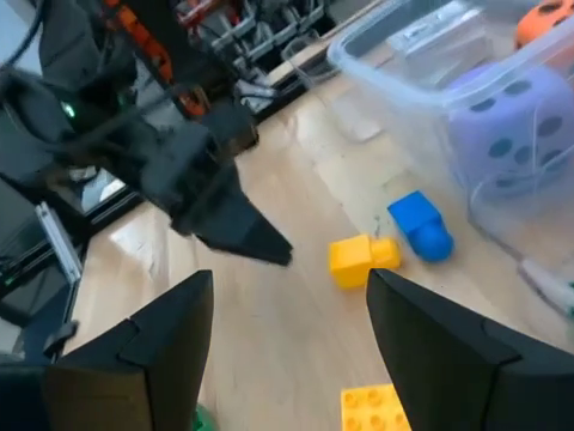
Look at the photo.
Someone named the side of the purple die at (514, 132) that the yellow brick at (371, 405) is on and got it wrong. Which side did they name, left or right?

Right.

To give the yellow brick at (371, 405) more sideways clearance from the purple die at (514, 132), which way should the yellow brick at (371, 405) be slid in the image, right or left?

Left.

